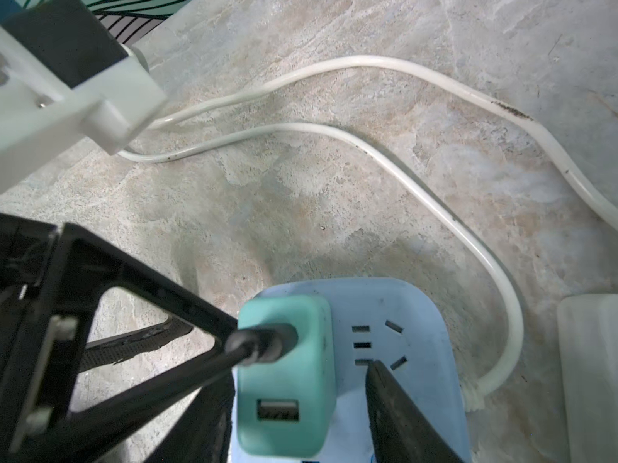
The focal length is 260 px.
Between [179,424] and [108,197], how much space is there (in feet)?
0.68

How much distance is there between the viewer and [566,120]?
160mm

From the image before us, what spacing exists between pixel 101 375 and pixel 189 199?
0.402ft

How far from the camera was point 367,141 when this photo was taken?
17.3 centimetres

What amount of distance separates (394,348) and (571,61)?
199 mm

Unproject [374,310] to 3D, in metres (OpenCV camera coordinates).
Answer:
(0.028, 0.032, 0.116)

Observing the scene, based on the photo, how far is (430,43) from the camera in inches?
7.51

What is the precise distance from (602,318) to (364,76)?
0.601 ft

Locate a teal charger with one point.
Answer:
(284, 376)

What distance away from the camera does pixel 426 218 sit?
0.496 feet

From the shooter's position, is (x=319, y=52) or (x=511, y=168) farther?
(x=319, y=52)

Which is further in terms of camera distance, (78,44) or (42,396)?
(78,44)

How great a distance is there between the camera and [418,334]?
0.368 ft

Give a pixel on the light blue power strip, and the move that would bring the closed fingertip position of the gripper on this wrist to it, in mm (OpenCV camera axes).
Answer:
[418,316], offset (51, -16, 18)

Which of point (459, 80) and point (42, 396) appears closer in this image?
point (42, 396)

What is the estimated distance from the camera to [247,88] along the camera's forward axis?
8.33 inches

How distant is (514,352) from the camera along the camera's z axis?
5.10 inches

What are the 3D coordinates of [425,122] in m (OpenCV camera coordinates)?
(0.075, -0.066, 0.174)

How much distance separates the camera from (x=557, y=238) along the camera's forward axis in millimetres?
140
